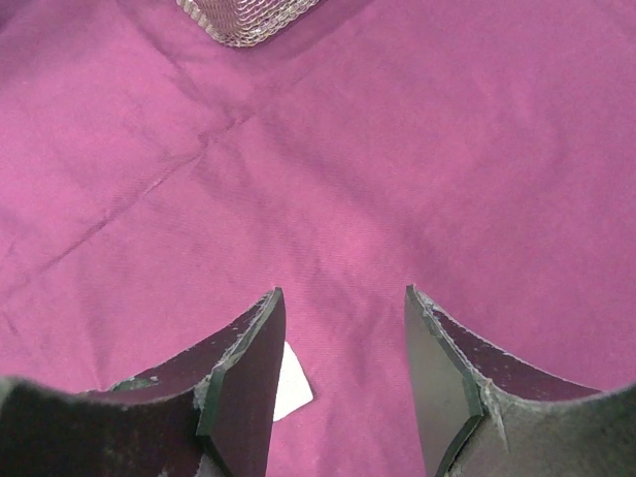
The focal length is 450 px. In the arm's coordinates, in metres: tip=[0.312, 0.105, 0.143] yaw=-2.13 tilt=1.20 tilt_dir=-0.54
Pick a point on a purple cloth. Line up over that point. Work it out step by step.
Purple cloth: pixel (515, 154)
Where the gripper would land: (355, 341)
Gap right in the image ≈ 0.109 m
Gap up in the image ≈ 0.124 m
Image right, in the arm's axes = (cos(yaw), sin(yaw)) = (cos(-2.13), sin(-2.13)) = (-0.531, -0.848)
Image up, in the arm's axes = (-sin(yaw), cos(yaw)) = (0.848, -0.531)
Move = gap right · image right + gap up · image up = 0.109 · (-0.531, -0.848) + 0.124 · (0.848, -0.531) = (0.047, -0.158) m
New position = tip + move = (0.312, 0.105) + (0.047, -0.158) = (0.359, -0.053) m
Distance to move = √(0.047² + (-0.158)²) = 0.165 m
Lined up before the move (within 0.02 m)? 0.165 ≥ 0.02, so no
